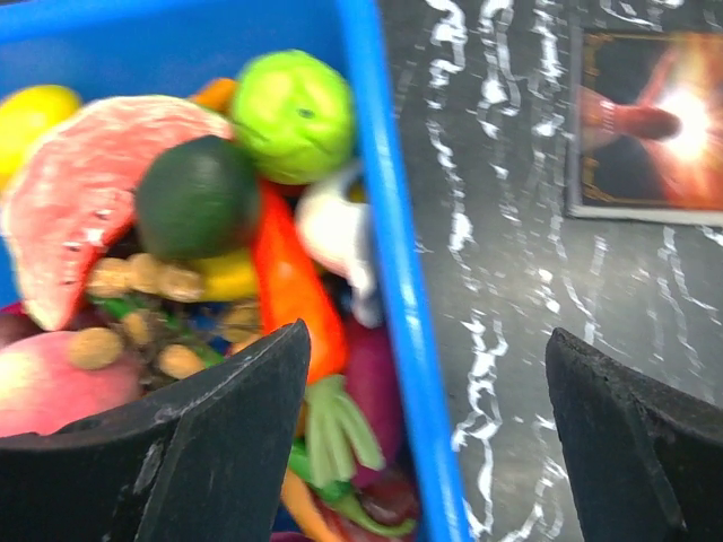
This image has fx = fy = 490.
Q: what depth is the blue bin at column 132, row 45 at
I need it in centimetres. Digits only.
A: 26.9
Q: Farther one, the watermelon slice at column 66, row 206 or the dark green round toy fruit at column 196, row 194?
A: watermelon slice
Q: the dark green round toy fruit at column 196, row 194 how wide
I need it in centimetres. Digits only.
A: 5.6
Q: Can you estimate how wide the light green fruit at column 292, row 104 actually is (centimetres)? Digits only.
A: 5.6
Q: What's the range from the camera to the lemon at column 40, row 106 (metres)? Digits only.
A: 0.273
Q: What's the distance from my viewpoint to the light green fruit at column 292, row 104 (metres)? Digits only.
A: 0.226
